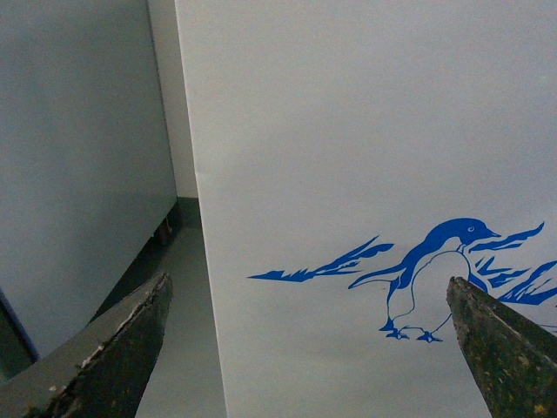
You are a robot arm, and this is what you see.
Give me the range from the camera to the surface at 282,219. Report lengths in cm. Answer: 25.9 cm.
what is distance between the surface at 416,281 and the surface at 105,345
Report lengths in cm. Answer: 25.2 cm.
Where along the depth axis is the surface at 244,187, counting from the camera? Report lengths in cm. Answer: 24.8 cm.
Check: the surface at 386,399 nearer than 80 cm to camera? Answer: Yep.
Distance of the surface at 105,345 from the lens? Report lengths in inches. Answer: 2.7 in.
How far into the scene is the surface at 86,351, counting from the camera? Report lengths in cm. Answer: 6.7 cm.
